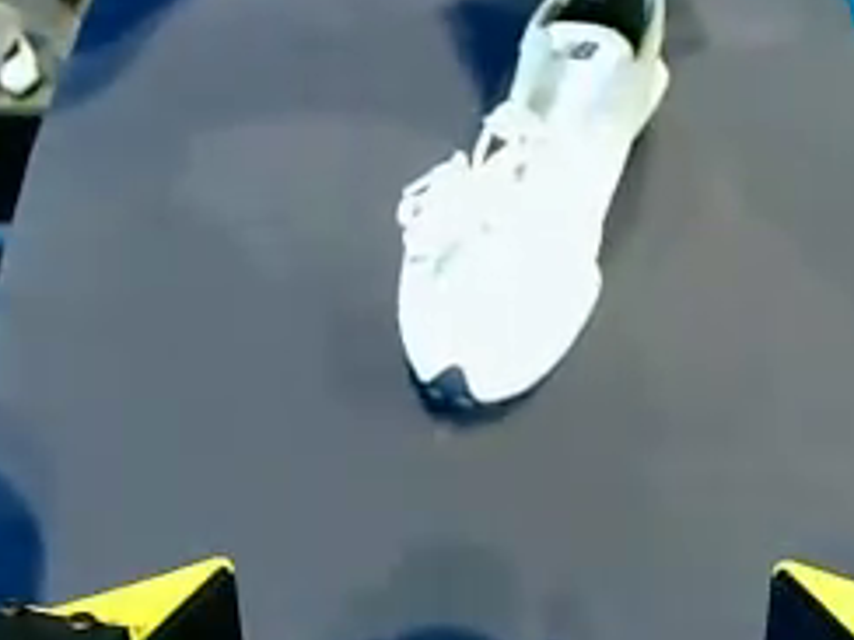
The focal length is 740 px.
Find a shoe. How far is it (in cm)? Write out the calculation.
Position in the image: (502, 225)
Opposite edges: (446, 408), (574, 19)
Span in pixels = √((574 − 446)² + (408 − 19)²) = 410 px
True span ≈ 22.7 cm
Distance = focal length × true span / span in pixels = 740 × 22.7 / 410 = 41.0 cm
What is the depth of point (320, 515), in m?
0.382
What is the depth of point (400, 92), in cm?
48.3
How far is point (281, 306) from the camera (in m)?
0.423
